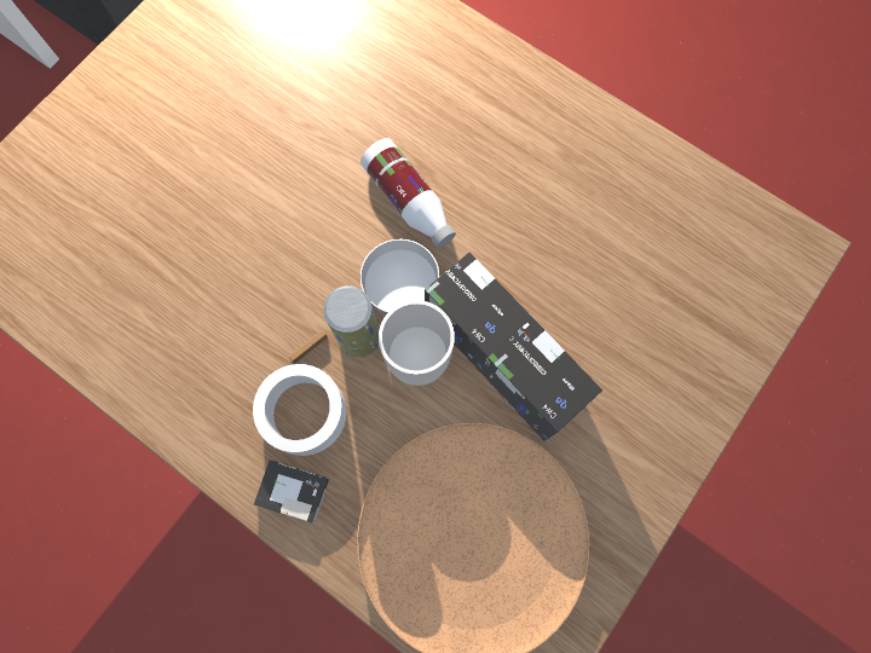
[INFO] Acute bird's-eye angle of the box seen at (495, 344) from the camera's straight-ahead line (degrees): 43
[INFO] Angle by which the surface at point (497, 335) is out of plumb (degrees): 90
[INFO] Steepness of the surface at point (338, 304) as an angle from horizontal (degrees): 0
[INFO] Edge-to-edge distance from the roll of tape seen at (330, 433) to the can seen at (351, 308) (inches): 1.5
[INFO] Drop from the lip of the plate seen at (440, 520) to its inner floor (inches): 0.7
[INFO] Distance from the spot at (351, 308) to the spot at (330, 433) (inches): 6.1
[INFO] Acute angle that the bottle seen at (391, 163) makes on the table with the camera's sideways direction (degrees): 53
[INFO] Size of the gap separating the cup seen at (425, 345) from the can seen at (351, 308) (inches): 0.3
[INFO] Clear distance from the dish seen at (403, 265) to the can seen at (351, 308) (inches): 0.5
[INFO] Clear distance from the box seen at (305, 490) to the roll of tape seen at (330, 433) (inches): 0.5
